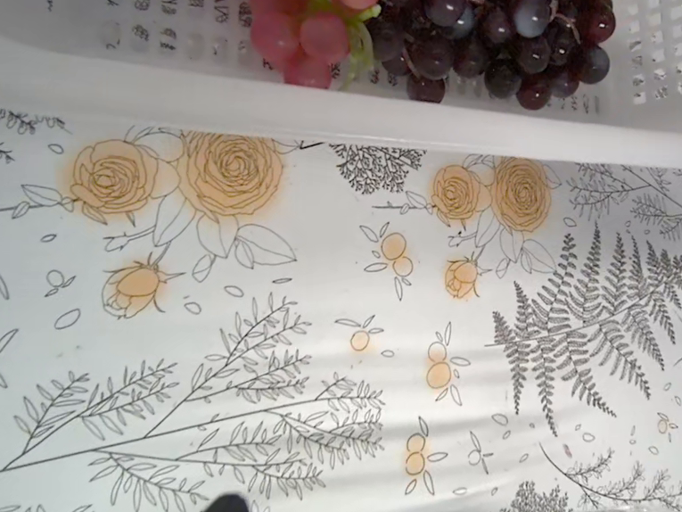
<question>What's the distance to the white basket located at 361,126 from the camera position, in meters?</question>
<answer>0.169</answer>
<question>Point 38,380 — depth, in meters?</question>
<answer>0.242</answer>
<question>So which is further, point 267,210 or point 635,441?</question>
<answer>point 635,441</answer>
